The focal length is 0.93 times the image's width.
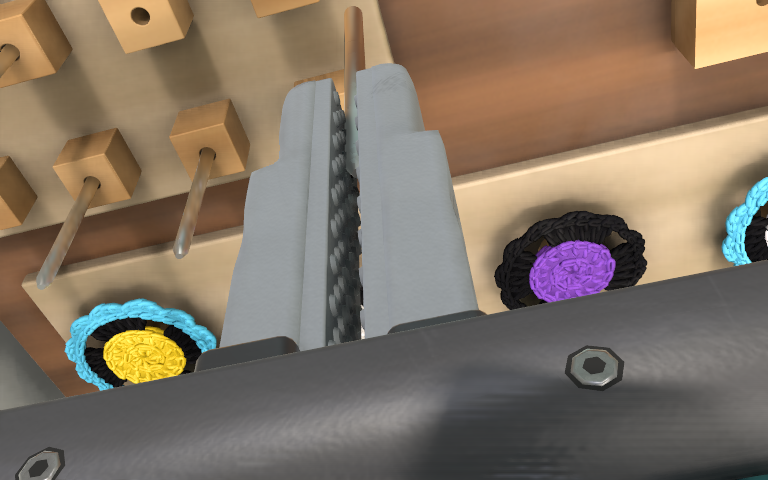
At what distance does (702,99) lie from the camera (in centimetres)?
29.9

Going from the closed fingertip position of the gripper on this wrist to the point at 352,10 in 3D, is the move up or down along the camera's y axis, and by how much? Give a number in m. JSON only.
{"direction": "up", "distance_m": 0.035}

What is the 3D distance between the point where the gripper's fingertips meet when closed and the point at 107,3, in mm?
130

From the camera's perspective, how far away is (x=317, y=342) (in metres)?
0.09

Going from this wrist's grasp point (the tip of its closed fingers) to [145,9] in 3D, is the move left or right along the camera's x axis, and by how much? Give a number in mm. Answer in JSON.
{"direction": "left", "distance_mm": 73}

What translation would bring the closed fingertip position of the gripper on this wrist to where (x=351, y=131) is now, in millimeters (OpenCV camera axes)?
(-1, 5, -9)

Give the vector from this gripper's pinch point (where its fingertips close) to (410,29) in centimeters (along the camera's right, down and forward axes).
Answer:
(1.6, -5.5, 12.5)

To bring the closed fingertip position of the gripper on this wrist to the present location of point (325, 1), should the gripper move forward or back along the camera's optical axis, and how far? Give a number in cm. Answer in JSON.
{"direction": "forward", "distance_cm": 10.7}

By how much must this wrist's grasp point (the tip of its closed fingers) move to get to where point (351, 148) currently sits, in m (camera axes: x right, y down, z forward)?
(0.000, 0.009, -0.014)

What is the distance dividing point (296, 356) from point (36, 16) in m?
0.23

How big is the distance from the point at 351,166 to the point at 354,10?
2.87 inches

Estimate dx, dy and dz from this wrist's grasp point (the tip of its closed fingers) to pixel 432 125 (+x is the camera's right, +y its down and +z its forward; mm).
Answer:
(26, -22, 152)

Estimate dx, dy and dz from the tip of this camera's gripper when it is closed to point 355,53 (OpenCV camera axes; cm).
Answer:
(-0.1, -1.8, 1.8)

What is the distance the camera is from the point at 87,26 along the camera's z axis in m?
0.26

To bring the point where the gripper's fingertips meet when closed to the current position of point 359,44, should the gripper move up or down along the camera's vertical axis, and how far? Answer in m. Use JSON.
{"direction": "up", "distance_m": 0.021}

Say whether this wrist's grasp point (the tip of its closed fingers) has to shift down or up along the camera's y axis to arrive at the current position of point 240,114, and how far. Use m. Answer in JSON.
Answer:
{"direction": "up", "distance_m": 0.024}

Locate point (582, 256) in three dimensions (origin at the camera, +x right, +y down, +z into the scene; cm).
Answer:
(8.8, 0.7, 31.8)

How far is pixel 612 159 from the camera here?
306 mm

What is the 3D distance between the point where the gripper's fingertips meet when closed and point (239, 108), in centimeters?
14.5
